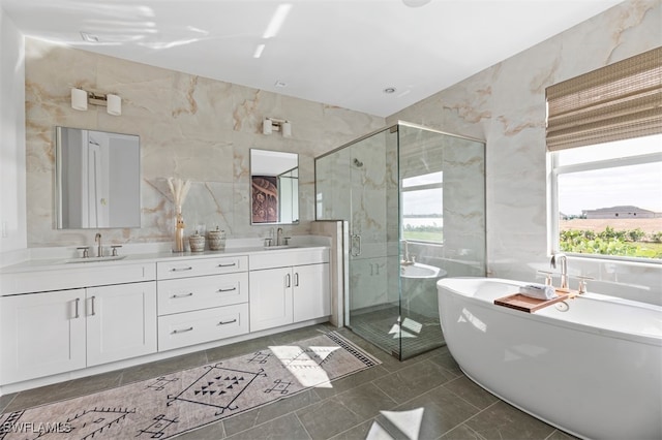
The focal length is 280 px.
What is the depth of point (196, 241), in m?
2.895
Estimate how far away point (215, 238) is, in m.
3.012
